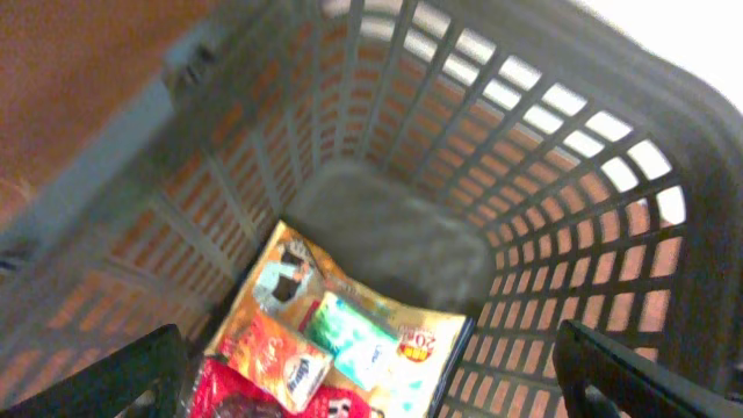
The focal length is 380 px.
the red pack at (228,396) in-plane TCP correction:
117 mm to the left, then 199 mm down.
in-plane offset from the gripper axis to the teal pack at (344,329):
23 mm to the left, then 157 mm down.
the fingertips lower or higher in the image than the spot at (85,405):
Higher.
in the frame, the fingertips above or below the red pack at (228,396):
Above.
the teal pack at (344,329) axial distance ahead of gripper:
169 mm.
